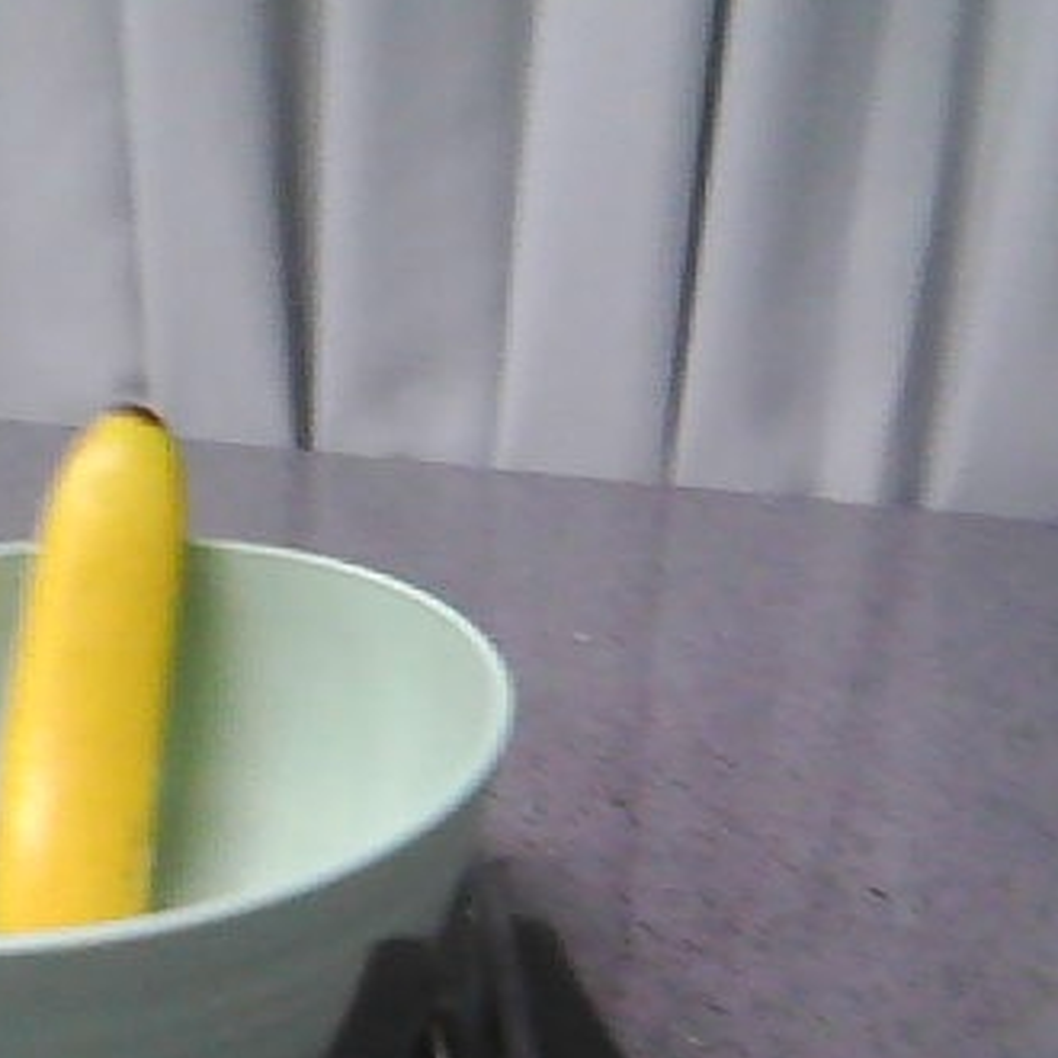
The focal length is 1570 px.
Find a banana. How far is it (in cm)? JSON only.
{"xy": [94, 655], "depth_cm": 39.1}
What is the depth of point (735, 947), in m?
0.432
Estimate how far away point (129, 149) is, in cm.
80.7
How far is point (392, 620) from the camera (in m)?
0.412
